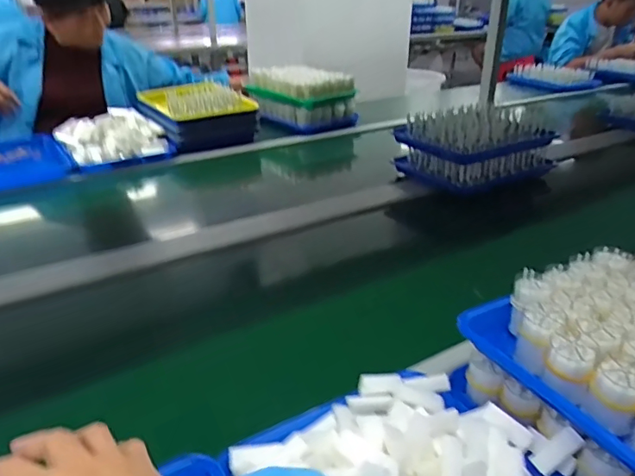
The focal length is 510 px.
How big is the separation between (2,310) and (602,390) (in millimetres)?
1520

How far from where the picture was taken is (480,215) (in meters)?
1.126

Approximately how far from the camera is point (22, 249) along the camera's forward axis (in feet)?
4.972

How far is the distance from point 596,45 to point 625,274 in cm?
222.1

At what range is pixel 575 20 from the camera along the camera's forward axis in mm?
2410

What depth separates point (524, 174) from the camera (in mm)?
1101

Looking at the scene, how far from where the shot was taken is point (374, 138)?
152.1cm

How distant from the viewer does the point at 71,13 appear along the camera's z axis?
1.284 m

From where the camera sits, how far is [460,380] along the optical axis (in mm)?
533

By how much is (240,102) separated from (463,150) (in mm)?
588

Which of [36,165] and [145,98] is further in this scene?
[145,98]

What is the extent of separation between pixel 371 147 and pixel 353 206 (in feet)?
0.975

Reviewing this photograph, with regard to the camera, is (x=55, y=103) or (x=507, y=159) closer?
(x=507, y=159)

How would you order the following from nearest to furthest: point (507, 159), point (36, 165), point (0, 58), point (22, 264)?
1. point (507, 159)
2. point (36, 165)
3. point (0, 58)
4. point (22, 264)

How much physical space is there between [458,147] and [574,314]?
613 millimetres

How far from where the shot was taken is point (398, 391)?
51.9 cm

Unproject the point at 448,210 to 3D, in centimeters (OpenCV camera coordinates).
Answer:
(29.4, -6.1, 115.1)

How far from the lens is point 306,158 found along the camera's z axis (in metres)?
1.484

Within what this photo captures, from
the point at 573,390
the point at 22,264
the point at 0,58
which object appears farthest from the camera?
the point at 22,264

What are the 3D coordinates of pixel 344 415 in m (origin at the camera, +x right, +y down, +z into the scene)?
(0.025, 0.162, 0.468)

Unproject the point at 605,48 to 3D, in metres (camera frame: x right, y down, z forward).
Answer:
(1.250, -0.823, 2.222)

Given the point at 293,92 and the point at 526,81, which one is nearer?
the point at 293,92

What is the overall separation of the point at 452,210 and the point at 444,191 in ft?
0.291
